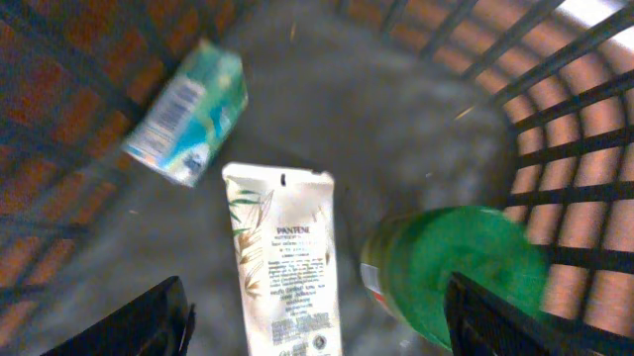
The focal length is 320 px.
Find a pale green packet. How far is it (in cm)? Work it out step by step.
Location: (174, 141)
Edge pixels: (155, 169), (237, 56)
Size in the image = sqrt((237 - 155)**2 + (169 - 56)**2) = 140 px
Real size ~ 7.7 cm
Depth = focal length * real size / size in the image = 320 * 7.7 / 140 = 17.6 cm
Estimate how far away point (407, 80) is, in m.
0.247
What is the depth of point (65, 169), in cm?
15.1
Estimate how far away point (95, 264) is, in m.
0.197
